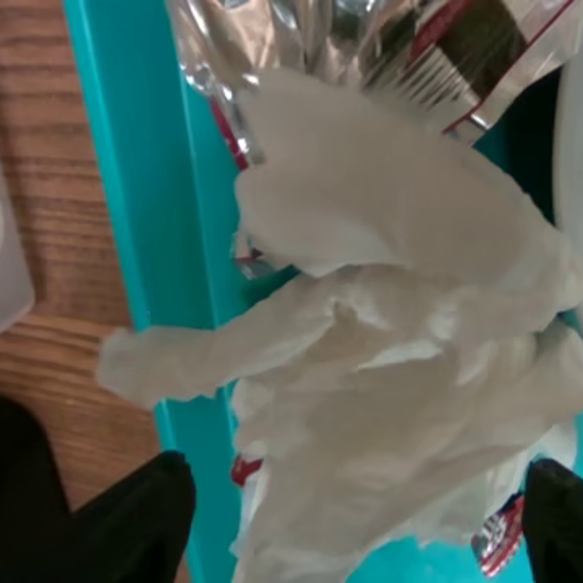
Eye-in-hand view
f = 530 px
The distance from the fingertips to the teal plastic serving tray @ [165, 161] is 9 cm.
